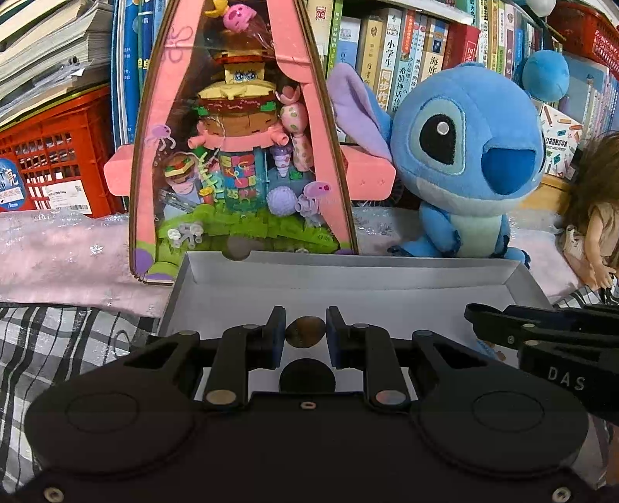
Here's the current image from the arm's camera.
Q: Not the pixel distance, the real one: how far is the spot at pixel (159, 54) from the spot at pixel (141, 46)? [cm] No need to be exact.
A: about 12 centimeters
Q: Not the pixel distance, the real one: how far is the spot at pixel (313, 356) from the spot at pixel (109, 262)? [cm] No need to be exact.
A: about 18 centimeters
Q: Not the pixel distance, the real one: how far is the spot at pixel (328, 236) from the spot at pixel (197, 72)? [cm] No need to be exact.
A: about 14 centimeters
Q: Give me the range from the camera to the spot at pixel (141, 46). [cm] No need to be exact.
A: about 17 centimeters
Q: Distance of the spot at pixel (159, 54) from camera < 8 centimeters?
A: no
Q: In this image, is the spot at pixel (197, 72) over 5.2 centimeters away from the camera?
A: yes
